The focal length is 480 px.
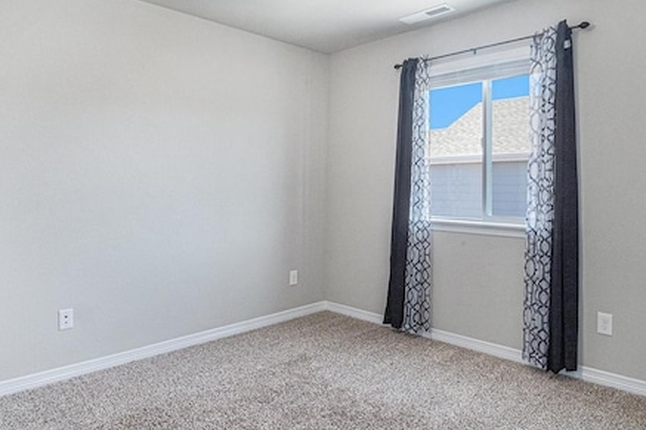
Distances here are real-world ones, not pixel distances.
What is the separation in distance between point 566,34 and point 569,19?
12 centimetres

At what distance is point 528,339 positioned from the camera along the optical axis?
3.02 metres

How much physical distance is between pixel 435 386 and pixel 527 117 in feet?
5.86

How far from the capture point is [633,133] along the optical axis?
2.60 m

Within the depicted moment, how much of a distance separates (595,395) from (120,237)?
2929 millimetres

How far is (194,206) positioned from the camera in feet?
11.4

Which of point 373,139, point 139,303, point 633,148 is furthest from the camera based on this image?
point 373,139

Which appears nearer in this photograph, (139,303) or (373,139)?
(139,303)

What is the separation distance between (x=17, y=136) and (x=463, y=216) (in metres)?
2.87

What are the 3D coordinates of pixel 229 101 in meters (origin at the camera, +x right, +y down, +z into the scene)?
(-0.71, -0.88, 3.64)

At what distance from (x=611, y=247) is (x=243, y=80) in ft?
9.06

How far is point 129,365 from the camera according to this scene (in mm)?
3127

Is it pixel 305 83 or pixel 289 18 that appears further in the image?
pixel 305 83

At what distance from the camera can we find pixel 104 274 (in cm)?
307

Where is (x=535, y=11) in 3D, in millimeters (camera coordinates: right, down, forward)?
(1357, -1301, 2957)

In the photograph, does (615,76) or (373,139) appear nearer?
(615,76)

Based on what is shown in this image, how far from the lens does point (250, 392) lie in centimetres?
271

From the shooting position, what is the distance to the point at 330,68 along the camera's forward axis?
4.34 metres

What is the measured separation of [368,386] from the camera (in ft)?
9.19

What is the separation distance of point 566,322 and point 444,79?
1.85 meters

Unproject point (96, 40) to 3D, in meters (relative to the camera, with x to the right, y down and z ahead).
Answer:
(-1.40, -1.08, 2.92)

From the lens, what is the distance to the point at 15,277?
2.71 metres

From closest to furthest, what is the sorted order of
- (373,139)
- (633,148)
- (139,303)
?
(633,148), (139,303), (373,139)
